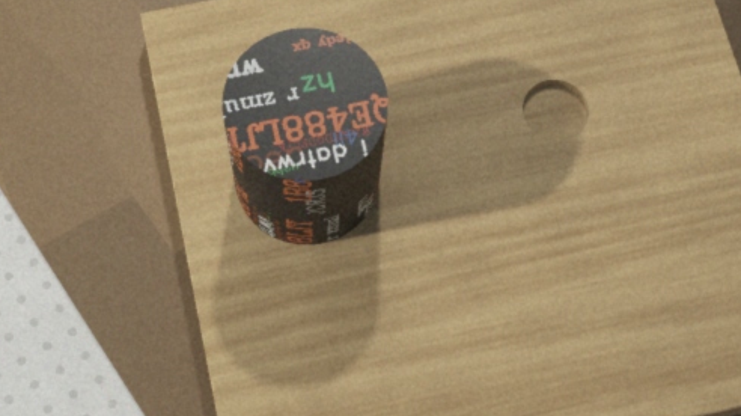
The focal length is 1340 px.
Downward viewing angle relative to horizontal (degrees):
71 deg
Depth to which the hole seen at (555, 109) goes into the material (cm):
0.3 cm
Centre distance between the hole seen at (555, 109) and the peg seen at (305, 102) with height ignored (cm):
7.9 cm
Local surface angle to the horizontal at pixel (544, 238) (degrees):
0 deg
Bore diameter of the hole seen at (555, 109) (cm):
2.0 cm
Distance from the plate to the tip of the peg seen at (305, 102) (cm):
5.5 cm
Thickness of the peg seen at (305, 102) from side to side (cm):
4.3 cm
